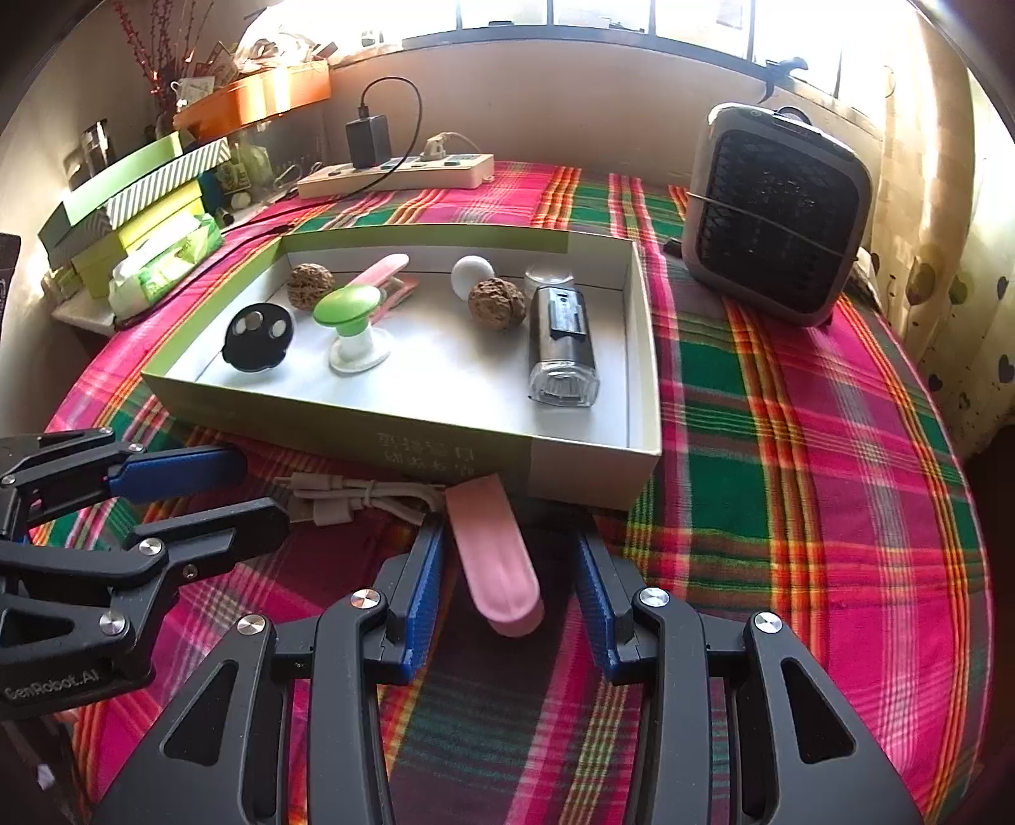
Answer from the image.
From the camera's view, to reach the shallow green-and-white box located at (435, 425), which way must the grey fan heater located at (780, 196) travel horizontally? Answer: left
If the pink clip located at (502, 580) stays put, does the white ball need a nudge closer to the camera or farther from the camera to meet it? Answer: closer
Vertically in the image, from the grey fan heater to the shallow green-and-white box located at (435, 425): up or down? Answer: down
